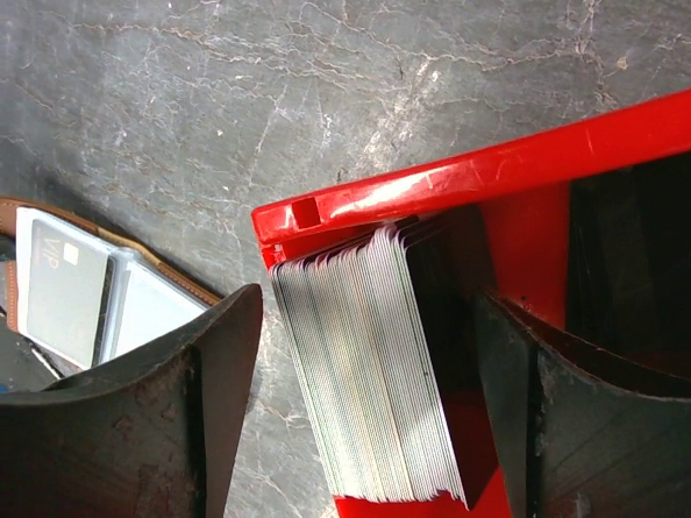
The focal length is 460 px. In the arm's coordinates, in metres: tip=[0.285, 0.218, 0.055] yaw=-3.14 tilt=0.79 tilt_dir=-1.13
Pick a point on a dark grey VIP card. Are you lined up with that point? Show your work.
Dark grey VIP card: at (71, 270)
Going straight down, the gripper lands at: (363, 294)
Offset right in the image ≈ -0.193 m
Offset up in the image ≈ -0.018 m, after correcting for the viewing angle (in raw pixels, the point is above the landing spot)
Image right, in the arm's axes = (cos(yaw), sin(yaw)) = (cos(-3.14), sin(-3.14)) = (-1.000, -0.002)
Image up, in the arm's axes = (-sin(yaw), cos(yaw)) = (0.002, -1.000)
Move = offset right × image right + offset up × image up = -0.193 × (-1.000, -0.002) + (-0.018) × (0.002, -1.000) = (0.193, 0.018) m
Target = tip + move = (0.285, 0.218) + (0.193, 0.018) = (0.478, 0.236) m
Length of the move = √(0.193² + 0.018²) = 0.194 m
Lined up (within 0.02 m)? 0.194 ≥ 0.02, so no
